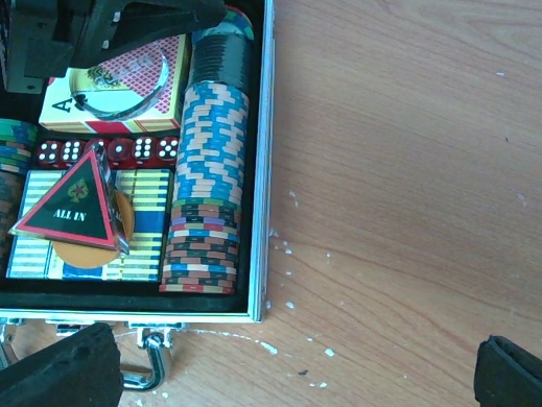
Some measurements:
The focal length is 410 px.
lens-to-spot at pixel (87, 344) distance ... 3 inches
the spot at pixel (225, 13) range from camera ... 9 inches
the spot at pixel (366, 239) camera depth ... 10 inches
